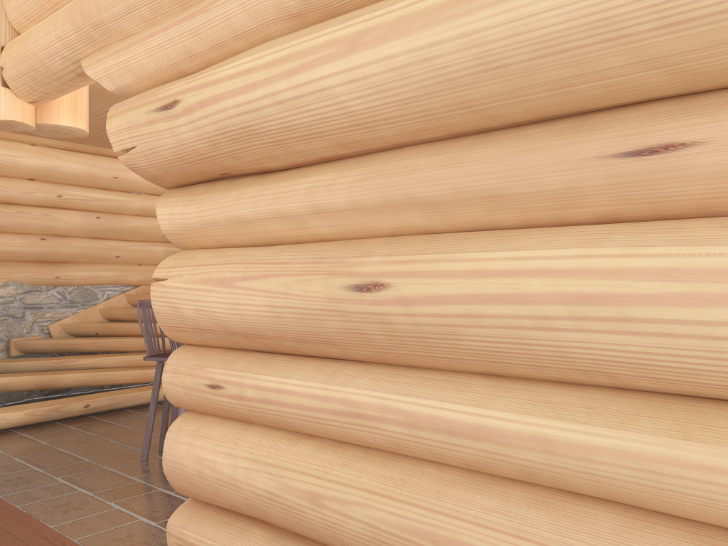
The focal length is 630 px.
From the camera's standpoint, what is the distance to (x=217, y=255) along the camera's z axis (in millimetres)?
2730

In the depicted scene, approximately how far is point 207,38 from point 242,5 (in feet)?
0.94

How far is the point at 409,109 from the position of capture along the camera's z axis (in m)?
2.02

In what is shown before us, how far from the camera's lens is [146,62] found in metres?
3.16

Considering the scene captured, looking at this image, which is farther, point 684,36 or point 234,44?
point 234,44

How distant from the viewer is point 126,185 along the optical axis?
8.73 m

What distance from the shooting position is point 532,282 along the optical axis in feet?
5.52

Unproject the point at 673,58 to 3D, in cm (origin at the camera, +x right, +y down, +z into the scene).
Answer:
(75, -52, 152)

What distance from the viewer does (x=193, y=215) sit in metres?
2.92

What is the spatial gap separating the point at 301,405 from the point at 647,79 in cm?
153

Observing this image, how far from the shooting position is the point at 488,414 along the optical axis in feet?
5.94

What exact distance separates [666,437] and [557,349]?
327mm

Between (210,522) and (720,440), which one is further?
(210,522)

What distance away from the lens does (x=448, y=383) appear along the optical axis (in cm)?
196

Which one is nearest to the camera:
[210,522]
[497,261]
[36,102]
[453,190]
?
[497,261]

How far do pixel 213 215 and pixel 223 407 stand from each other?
0.84 metres

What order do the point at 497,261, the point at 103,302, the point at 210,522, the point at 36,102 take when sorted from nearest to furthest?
the point at 497,261
the point at 210,522
the point at 36,102
the point at 103,302

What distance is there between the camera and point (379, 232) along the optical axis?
2.26 metres

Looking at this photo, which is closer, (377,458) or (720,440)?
(720,440)

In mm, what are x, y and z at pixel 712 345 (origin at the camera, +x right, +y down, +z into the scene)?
(777, 162, 1405)

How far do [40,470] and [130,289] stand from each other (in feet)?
14.2

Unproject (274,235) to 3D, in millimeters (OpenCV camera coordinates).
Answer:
(-370, -155, 2612)

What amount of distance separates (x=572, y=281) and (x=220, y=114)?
5.27 feet
